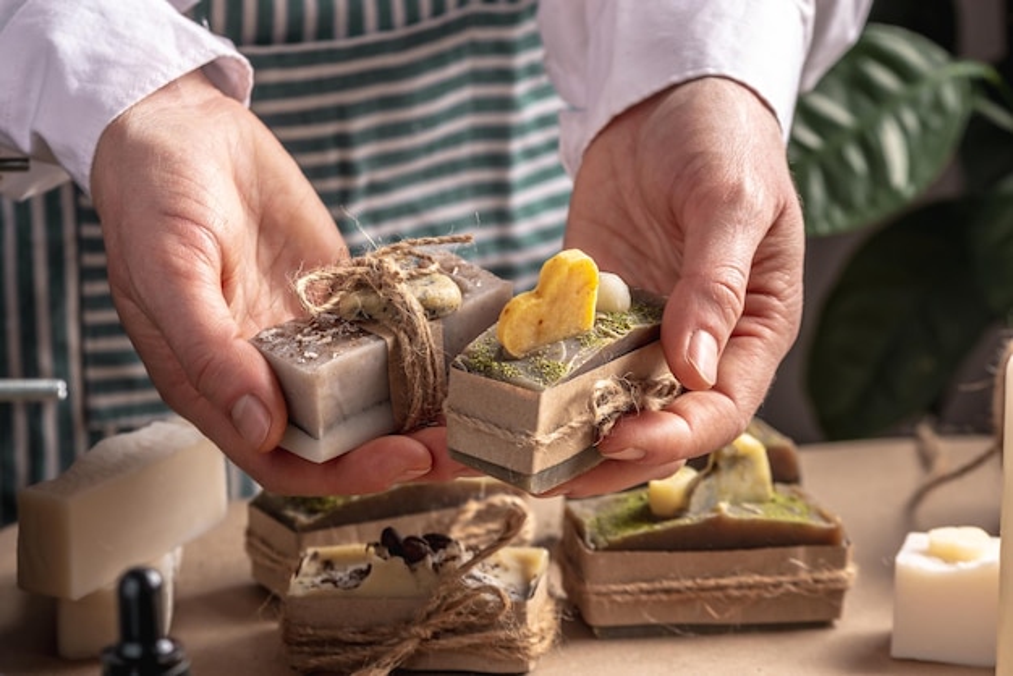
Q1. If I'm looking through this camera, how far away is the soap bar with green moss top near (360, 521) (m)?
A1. 0.681 metres from the camera.

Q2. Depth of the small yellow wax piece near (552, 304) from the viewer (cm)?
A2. Looks like 61.1 centimetres.

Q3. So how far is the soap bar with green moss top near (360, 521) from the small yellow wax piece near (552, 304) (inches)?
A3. My estimate is 4.3 inches.

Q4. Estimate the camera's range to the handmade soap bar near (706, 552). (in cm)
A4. Depth: 66.1 centimetres.

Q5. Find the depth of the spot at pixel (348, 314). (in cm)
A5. Its depth is about 63.9 centimetres.

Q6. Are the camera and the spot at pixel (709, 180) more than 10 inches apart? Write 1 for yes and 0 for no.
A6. 1

